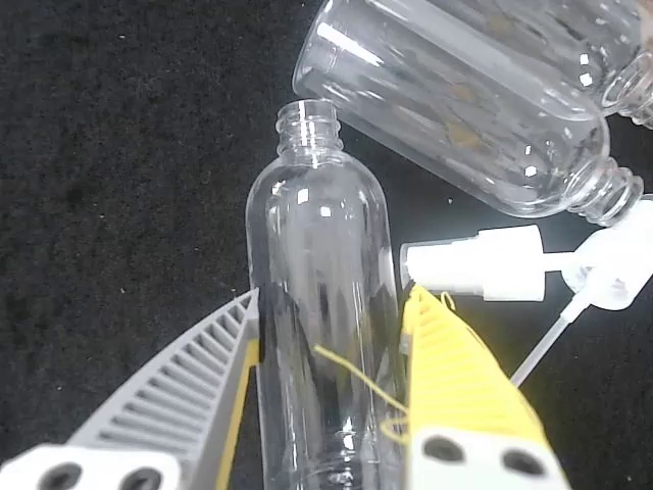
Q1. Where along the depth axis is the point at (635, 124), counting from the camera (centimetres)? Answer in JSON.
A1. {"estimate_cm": 18.2}

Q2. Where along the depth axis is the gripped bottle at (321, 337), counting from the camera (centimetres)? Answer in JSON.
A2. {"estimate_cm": 12.2}

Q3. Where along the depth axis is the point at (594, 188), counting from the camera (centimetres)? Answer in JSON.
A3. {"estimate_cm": 14.6}

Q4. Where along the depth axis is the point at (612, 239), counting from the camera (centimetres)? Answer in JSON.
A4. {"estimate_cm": 15.3}

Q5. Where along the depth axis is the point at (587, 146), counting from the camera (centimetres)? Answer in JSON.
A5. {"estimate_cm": 14.2}

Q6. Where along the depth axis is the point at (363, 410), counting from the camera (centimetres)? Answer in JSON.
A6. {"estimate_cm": 12.0}

